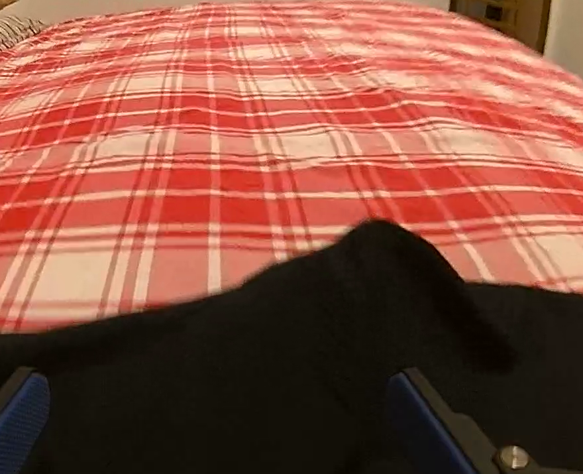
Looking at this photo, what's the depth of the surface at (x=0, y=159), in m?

0.331 m

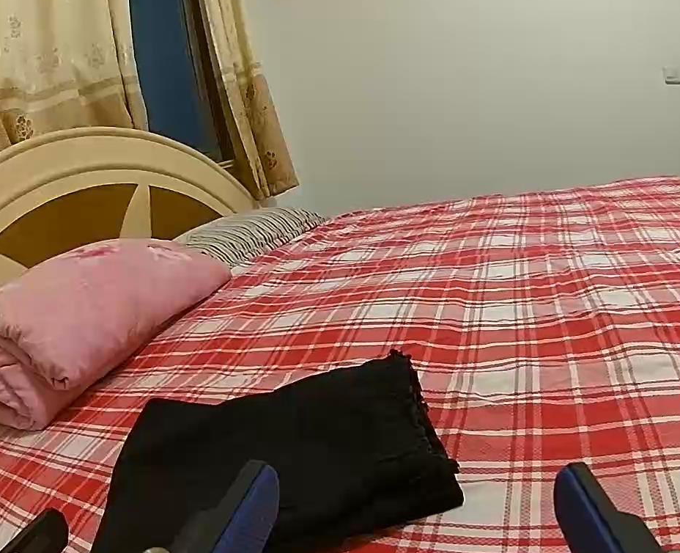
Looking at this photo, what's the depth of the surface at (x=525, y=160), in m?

2.030 m

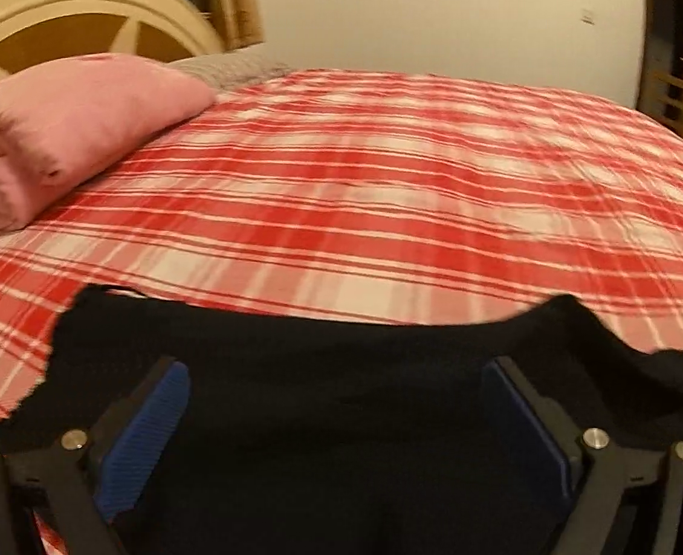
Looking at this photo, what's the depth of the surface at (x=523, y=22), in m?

1.580 m

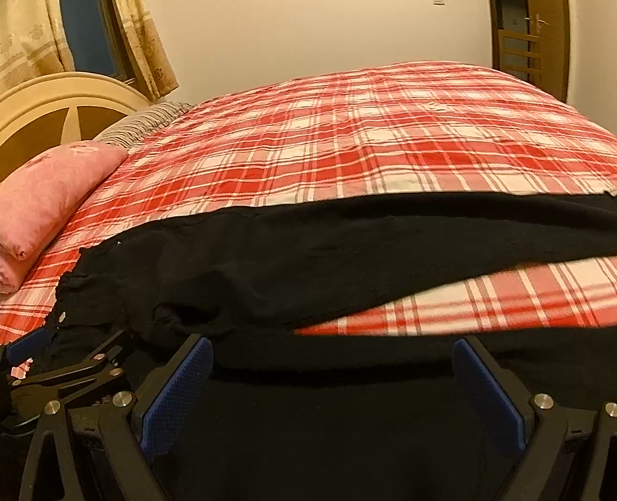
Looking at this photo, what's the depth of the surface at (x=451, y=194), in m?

0.307 m

